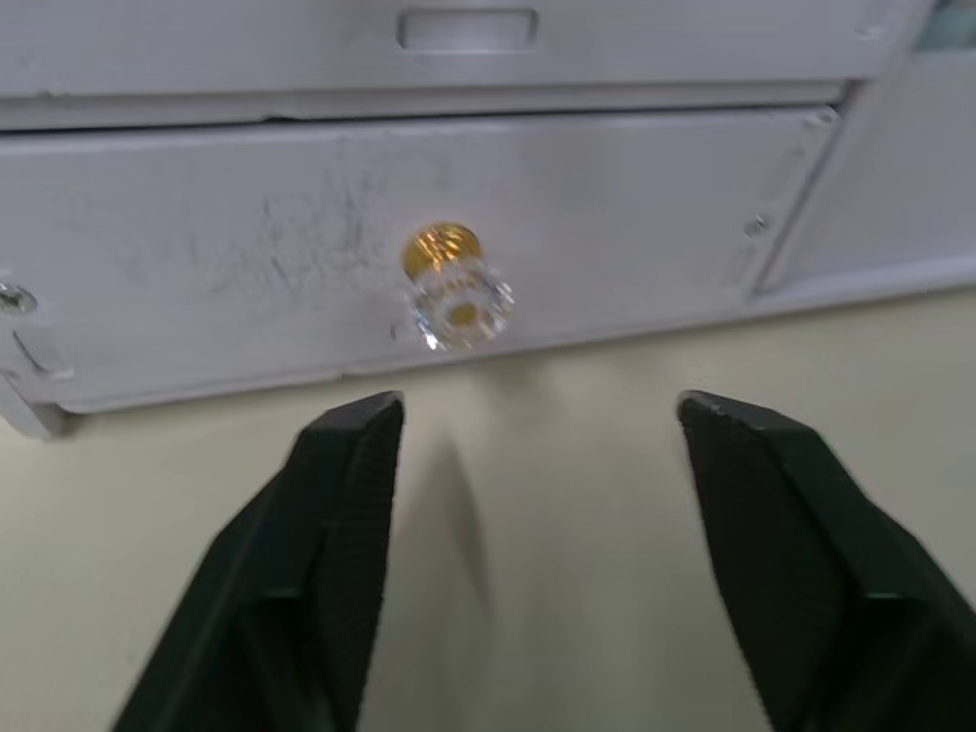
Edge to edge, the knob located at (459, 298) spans 1.5 cm.
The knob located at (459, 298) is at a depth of 10.3 cm.
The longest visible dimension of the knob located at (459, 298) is 2.3 cm.
